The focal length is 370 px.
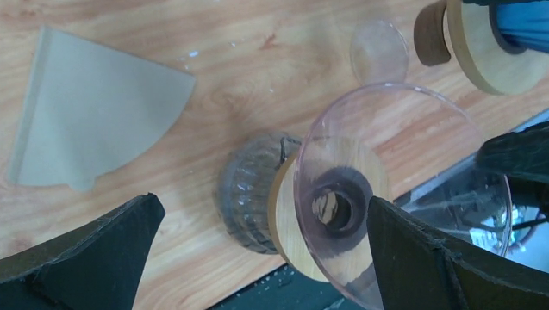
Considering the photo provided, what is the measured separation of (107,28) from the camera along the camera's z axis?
283 mm

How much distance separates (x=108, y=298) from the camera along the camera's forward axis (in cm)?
10.2

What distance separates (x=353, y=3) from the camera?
1.299 feet

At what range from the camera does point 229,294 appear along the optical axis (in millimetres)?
335

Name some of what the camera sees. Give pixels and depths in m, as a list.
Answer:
- filter (94, 112): 0.279 m
- table (252, 0): 0.340 m

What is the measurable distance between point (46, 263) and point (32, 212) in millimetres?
225

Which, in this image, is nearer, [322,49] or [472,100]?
[322,49]

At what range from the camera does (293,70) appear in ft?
1.19

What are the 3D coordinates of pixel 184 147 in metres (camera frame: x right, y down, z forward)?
(-0.076, -0.006, 0.314)

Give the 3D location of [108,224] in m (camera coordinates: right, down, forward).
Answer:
(-0.047, 0.020, 0.104)

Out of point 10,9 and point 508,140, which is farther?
point 10,9

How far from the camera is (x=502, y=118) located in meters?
0.52

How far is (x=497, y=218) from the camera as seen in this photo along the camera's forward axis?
18.8 centimetres

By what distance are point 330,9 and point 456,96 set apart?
212 millimetres

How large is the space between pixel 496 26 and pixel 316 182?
0.579 feet

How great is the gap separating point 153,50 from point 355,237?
213 millimetres

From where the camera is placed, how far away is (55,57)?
266 millimetres

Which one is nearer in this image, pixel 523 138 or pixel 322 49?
pixel 523 138
